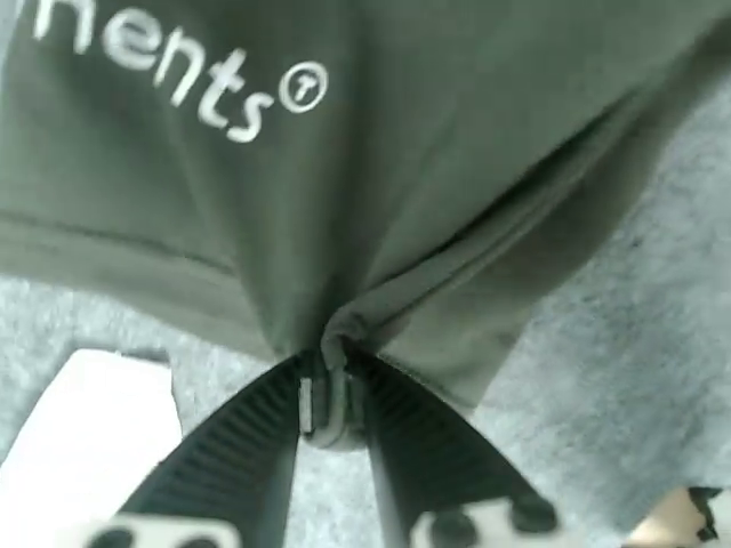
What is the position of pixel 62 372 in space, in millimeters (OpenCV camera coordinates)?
(-100, 33, 172)

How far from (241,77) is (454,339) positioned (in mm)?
94

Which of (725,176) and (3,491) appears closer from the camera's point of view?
(725,176)

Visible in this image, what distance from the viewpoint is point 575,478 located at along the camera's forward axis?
198mm

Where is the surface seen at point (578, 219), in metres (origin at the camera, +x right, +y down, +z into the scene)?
(0.061, -0.016, 0.147)

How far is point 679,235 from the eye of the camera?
15.9 cm

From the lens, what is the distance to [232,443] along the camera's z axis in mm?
95

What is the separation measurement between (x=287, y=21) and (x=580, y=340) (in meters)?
0.133

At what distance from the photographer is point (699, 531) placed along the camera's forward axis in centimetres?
20.8

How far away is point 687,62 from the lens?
0.132 meters

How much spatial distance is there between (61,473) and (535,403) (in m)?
0.176

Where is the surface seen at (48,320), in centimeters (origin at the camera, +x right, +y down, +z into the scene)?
(-10.1, 1.5, 16.6)

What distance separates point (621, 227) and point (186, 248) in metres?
0.129

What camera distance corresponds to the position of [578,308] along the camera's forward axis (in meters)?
0.168

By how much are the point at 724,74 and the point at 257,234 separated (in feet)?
0.426

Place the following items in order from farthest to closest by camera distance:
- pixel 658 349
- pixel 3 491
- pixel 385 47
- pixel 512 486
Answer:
pixel 3 491 → pixel 658 349 → pixel 385 47 → pixel 512 486

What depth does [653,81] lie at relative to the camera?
0.133 metres

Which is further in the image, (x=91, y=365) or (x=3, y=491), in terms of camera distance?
(x=3, y=491)

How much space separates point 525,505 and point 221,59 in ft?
0.385

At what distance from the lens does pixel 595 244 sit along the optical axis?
0.151 metres

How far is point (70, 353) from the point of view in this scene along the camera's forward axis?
0.172 m

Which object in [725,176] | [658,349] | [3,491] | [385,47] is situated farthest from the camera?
[3,491]
